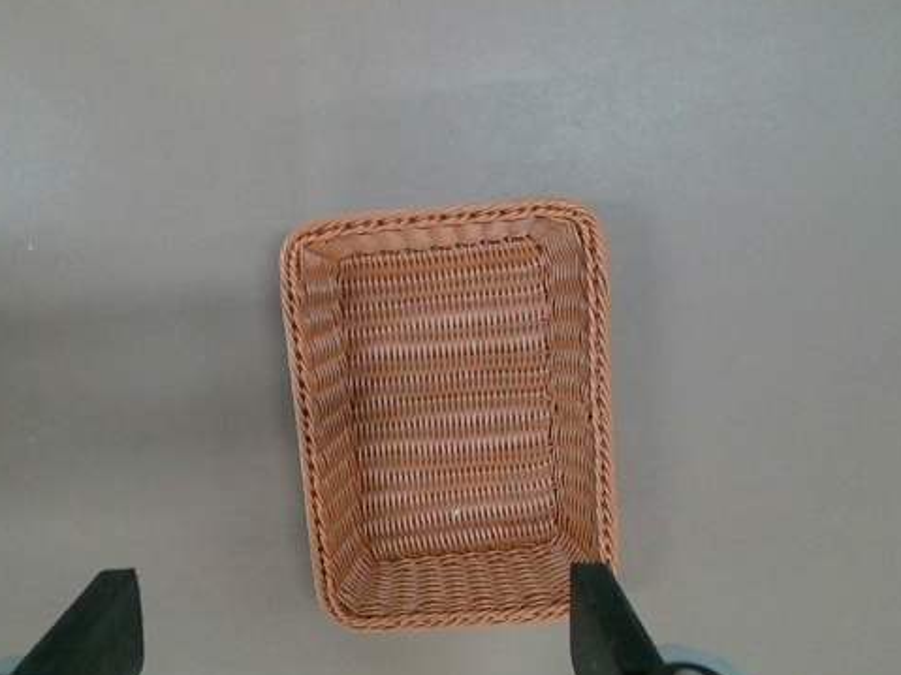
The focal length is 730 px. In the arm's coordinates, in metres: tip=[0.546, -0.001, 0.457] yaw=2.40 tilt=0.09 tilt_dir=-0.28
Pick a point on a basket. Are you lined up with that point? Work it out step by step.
Basket: at (444, 328)
Spot straight below the gripper: (428, 302)
Error right in the picture ~ 0.014 m
Error up in the picture ~ -0.023 m
Picture right, in the arm's axes = (cos(yaw), sin(yaw)) = (cos(2.40), sin(2.40)) = (-0.737, 0.675)
Picture up, in the arm's axes = (-sin(yaw), cos(yaw)) = (-0.675, -0.737)
Move = error right * picture right + error up * picture up = 0.014 * (-0.737, 0.675) + (-0.023) * (-0.675, -0.737) = (0.005, 0.026) m
New position = tip + move = (0.546, -0.001) + (0.005, 0.026) = (0.551, 0.025) m
Distance to move = sqrt(0.005**2 + 0.026**2) = 0.026 m
Lined up (within 0.02 m)? 0.026 >= 0.02, so no
